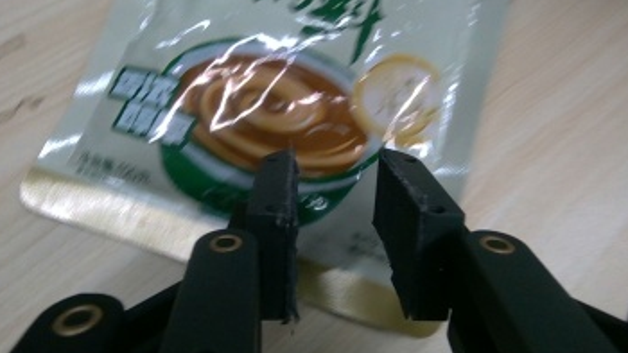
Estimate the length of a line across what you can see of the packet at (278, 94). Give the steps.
Real size ≈ 13.5 cm
Opposite edges: (94, 52), (473, 140)
Size in pixels = sqrt((473 - 94)^2 + (140 - 52)^2) = 389 px
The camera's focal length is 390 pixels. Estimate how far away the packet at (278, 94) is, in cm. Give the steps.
Depth = focal length * real size / size in pixels = 390 * 13.5 / 389 = 13.5 cm
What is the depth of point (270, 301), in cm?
7.2
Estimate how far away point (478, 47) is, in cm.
14.6
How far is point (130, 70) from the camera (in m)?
0.126
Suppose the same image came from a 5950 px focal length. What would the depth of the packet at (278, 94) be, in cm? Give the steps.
Depth = focal length * real size / size in pixels = 5950 * 13.5 / 389 = 206.5 cm
